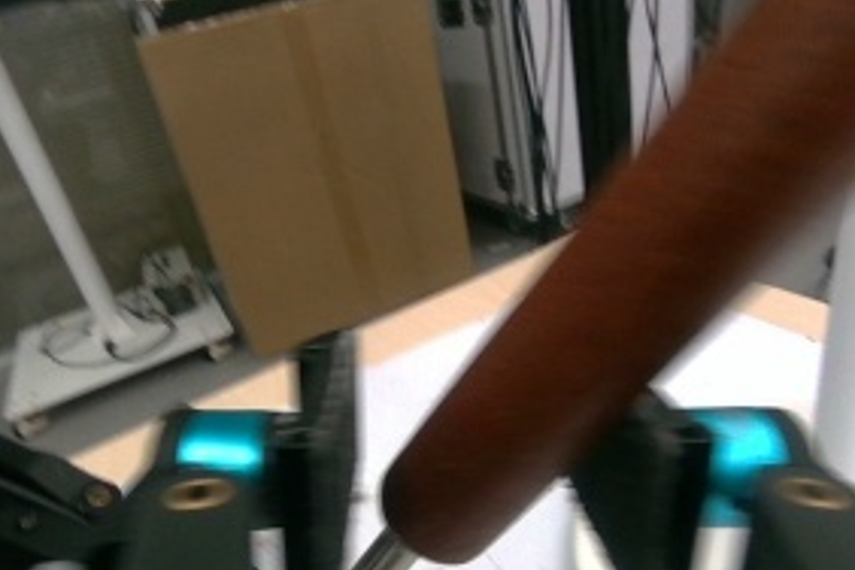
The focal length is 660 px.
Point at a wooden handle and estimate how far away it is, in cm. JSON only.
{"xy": [835, 65], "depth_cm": 6.0}
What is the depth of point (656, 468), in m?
0.080
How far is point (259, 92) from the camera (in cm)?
163.3
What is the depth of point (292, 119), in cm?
169.5
